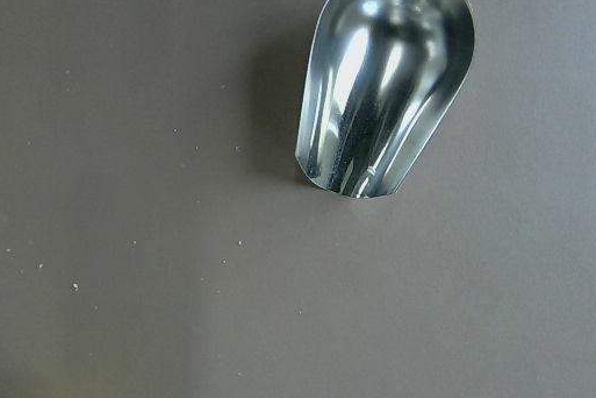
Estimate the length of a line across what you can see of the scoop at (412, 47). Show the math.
Actual size ≈ 9.8 cm
Endpoints: (316, 28), (471, 59)
Apparent size = √((471 − 316)² + (59 − 28)²) = 158 px
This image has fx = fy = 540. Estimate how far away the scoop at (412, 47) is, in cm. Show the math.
Distance from the camera = focal length × actual size / apparent size = 540 × 9.8 / 158 = 33.5 cm
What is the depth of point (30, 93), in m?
0.365
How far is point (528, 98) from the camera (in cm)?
37.1
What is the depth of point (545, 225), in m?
0.368
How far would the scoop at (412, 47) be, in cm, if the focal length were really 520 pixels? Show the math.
Distance from the camera = focal length × actual size / apparent size = 520 × 9.8 / 158 = 32.3 cm
